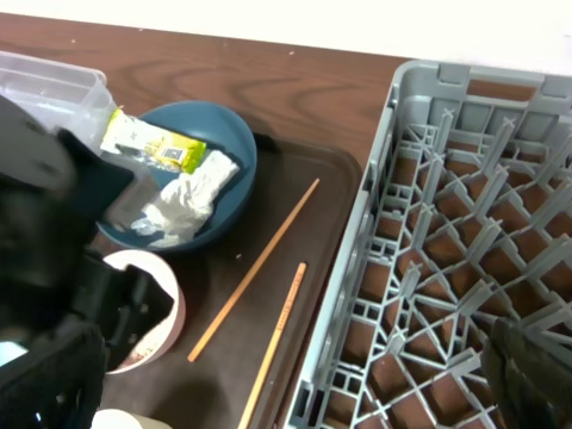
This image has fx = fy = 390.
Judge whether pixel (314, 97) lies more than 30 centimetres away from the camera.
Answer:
Yes.
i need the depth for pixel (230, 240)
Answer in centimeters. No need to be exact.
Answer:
~44 centimetres.
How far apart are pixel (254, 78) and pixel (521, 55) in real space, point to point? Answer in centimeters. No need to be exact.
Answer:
~35 centimetres.
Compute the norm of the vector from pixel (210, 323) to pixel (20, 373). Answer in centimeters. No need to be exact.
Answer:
~34 centimetres.
